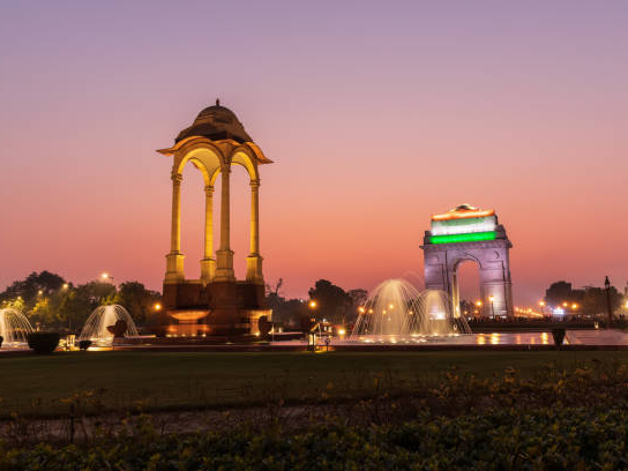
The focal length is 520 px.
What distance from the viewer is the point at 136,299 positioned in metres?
66.9

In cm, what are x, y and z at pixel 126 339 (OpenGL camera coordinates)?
(-1244, -694, -3469)

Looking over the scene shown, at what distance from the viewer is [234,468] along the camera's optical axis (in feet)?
16.0

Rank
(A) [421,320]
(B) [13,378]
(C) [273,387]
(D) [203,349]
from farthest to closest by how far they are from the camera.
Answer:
(A) [421,320] → (D) [203,349] → (B) [13,378] → (C) [273,387]

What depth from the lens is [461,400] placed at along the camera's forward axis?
9099mm

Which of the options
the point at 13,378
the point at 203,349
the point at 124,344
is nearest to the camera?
the point at 13,378

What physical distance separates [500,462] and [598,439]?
130cm

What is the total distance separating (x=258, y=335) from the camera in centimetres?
3569

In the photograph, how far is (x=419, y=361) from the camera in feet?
60.4

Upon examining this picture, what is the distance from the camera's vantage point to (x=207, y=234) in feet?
135

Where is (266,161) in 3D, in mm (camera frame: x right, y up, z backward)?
(-3966, 6170, -43041)

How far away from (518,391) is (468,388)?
1.37 meters

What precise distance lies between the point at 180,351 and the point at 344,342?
9712mm

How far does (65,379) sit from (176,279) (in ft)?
73.2

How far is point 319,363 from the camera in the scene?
19.2m

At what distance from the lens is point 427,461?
486cm

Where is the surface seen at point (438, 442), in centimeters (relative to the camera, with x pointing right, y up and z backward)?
(135, -225, -557)

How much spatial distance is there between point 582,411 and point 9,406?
1095 cm

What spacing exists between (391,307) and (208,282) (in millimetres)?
17013

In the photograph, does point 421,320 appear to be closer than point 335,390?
No

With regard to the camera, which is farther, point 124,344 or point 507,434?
point 124,344

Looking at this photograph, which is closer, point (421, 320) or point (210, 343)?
point (210, 343)

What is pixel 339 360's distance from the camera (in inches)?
785
